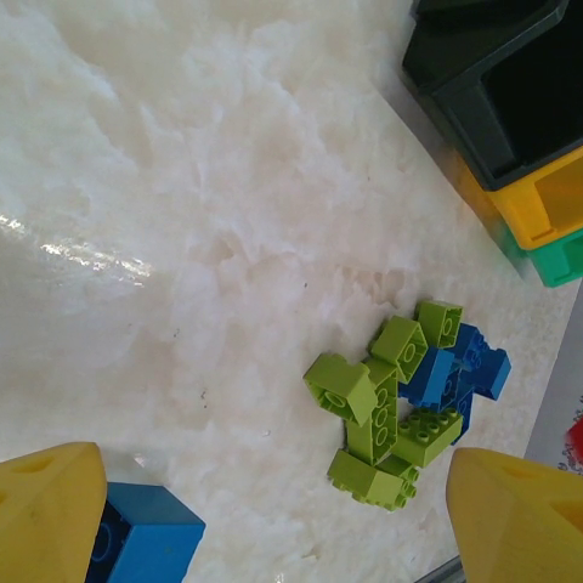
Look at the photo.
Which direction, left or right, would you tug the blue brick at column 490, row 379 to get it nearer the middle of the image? left
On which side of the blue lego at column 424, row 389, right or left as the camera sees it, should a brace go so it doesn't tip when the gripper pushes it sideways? right
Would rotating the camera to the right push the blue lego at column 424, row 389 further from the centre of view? no
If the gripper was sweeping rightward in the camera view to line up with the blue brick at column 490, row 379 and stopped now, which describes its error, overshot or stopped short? stopped short
